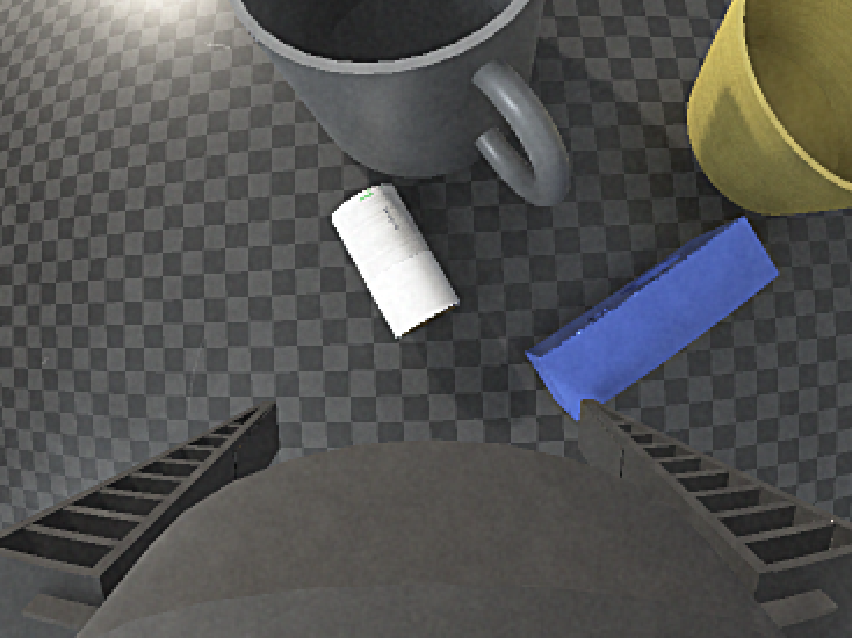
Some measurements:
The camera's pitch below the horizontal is 85 deg.
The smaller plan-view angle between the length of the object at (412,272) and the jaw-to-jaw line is 61 deg.
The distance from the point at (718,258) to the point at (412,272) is 4 in.
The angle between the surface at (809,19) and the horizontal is 83 deg.
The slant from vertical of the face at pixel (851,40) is 7 deg.
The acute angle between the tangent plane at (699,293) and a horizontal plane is 0 deg.
